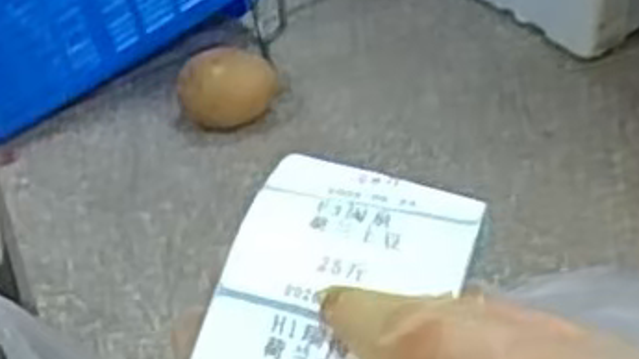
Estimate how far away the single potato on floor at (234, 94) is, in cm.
124.3
